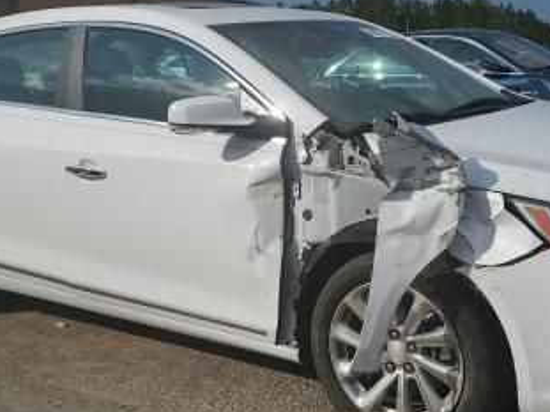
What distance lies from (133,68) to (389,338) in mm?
1742

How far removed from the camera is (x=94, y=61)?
4697 millimetres

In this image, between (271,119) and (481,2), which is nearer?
(271,119)

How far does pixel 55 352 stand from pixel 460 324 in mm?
2288

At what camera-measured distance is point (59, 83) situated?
4.79 meters

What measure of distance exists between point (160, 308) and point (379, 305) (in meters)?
1.21

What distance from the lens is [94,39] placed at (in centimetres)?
474

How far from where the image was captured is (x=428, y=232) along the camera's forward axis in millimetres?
3434

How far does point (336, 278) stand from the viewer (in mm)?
3716

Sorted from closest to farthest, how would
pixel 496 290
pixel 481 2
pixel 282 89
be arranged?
pixel 496 290 → pixel 282 89 → pixel 481 2

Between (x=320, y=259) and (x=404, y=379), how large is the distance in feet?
1.76

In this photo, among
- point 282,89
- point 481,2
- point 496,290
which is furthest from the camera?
point 481,2

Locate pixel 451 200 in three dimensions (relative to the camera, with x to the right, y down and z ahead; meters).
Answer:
(0.60, -0.02, 3.42)

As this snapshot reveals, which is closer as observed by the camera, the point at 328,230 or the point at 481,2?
the point at 328,230

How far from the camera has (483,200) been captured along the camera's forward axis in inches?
135

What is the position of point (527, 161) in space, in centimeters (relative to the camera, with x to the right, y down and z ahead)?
(88, -15, 353)

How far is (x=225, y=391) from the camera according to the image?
14.1ft

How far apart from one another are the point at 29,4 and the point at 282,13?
34715mm

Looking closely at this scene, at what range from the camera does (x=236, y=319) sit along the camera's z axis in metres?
4.10

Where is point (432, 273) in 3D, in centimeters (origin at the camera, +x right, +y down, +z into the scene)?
(54, 23, 345)

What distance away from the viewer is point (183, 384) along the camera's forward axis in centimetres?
441

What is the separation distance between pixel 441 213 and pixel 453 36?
804 cm

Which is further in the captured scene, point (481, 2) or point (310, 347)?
point (481, 2)
